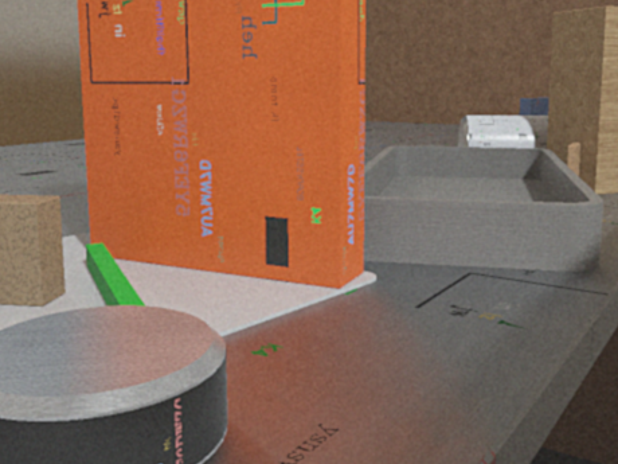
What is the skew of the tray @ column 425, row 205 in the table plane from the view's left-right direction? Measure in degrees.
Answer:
77°.
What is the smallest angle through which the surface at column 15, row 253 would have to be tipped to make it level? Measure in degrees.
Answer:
90°.
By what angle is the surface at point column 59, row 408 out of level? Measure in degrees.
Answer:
45°.
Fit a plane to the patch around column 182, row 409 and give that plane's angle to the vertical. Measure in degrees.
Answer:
0°.
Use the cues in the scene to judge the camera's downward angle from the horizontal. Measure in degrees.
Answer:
13°.
